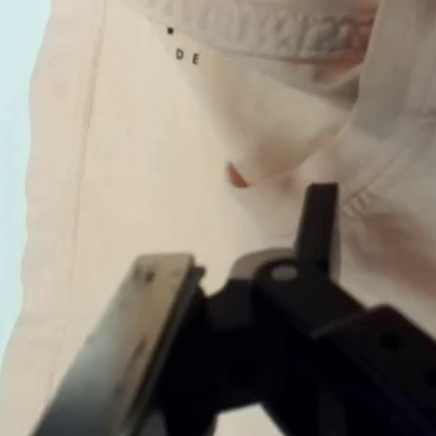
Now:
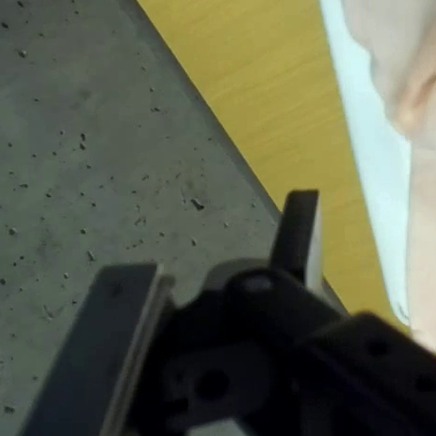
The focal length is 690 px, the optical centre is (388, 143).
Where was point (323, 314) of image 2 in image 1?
on the gripper
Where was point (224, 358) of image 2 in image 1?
on the gripper
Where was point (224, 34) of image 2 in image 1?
out of view
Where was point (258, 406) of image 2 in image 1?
on the gripper
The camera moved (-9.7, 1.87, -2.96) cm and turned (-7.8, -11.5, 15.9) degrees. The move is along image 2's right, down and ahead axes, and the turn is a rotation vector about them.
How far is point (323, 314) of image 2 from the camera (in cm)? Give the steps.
In image 1: it moves with the camera, so can't triangulate
Depth by eye ≈ 10.5 cm
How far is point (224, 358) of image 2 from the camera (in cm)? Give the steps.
In image 1: it moves with the camera, so can't triangulate
Depth by eye ≈ 11.2 cm
